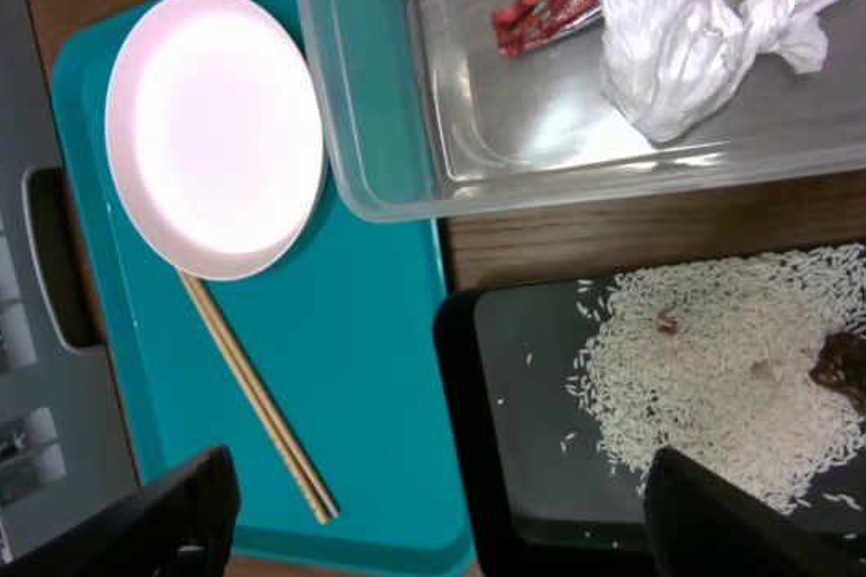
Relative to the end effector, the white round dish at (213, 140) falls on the left.
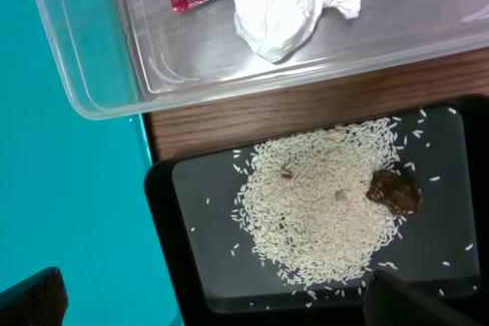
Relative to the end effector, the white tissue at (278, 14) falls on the right.
